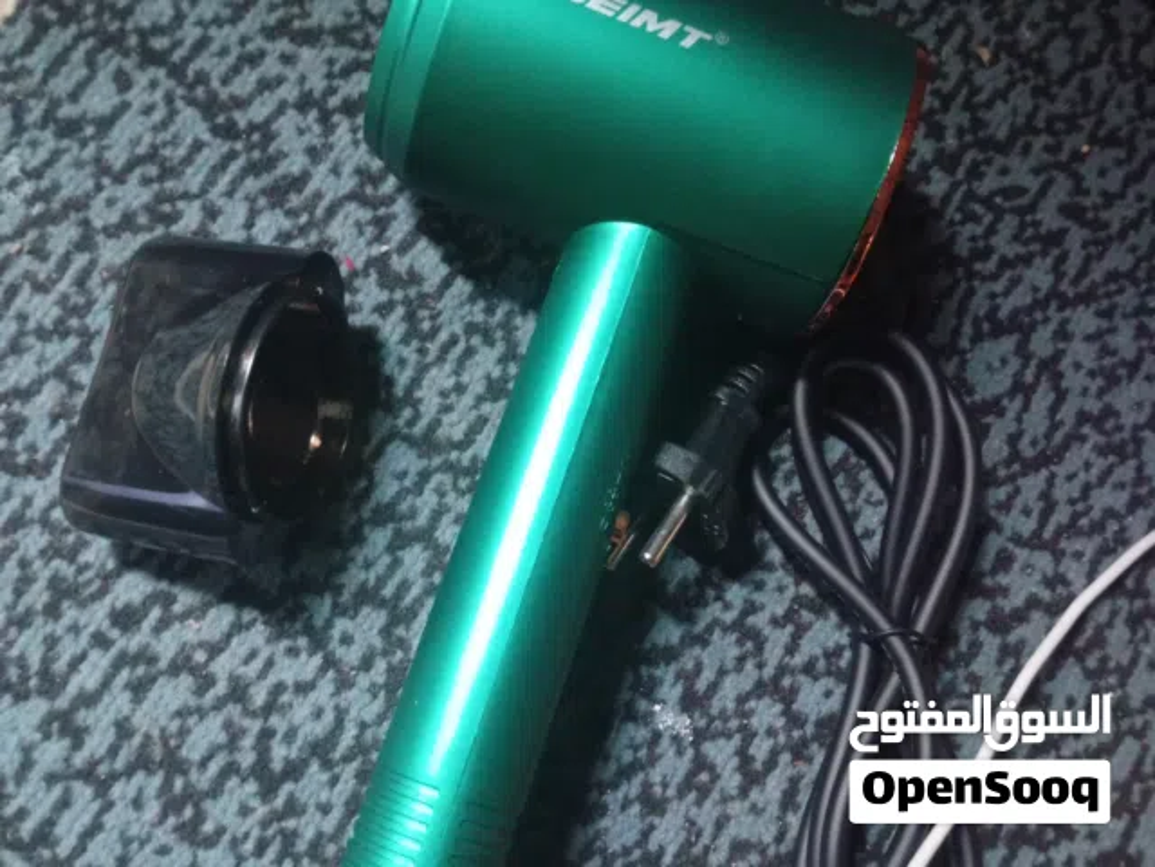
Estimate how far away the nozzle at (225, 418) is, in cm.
29.3
